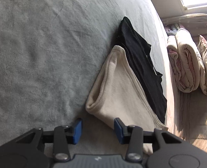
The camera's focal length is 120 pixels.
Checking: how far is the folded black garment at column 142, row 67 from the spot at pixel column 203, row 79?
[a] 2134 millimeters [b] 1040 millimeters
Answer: [b] 1040 millimeters
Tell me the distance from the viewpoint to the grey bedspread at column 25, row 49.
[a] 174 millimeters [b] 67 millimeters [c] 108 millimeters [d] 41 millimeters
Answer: [c] 108 millimeters
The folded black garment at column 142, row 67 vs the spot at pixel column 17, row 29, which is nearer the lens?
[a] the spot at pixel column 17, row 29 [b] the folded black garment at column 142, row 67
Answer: [a] the spot at pixel column 17, row 29
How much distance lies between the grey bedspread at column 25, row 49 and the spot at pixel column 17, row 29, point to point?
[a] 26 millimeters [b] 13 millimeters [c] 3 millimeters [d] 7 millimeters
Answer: [a] 26 millimeters
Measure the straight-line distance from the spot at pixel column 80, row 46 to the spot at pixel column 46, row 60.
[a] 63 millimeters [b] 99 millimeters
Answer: [a] 63 millimeters
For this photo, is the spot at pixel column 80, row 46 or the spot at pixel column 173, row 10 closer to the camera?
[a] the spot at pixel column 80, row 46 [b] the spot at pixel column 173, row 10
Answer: [a] the spot at pixel column 80, row 46
